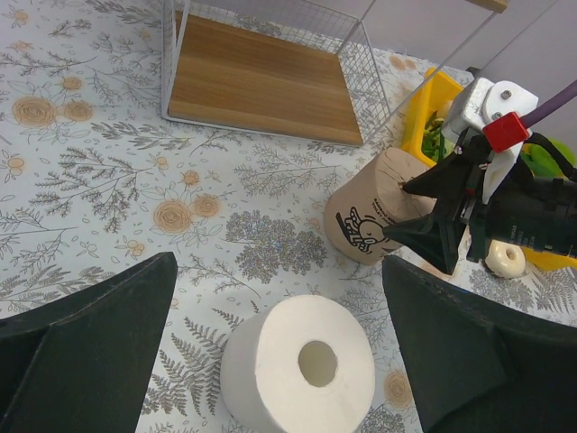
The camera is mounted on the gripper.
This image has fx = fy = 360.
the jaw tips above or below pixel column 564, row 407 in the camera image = above
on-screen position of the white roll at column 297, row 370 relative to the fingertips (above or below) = below
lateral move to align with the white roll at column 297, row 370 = 1.4 cm right
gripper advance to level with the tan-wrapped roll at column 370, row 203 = 18.0 cm
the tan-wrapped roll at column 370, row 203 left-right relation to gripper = right
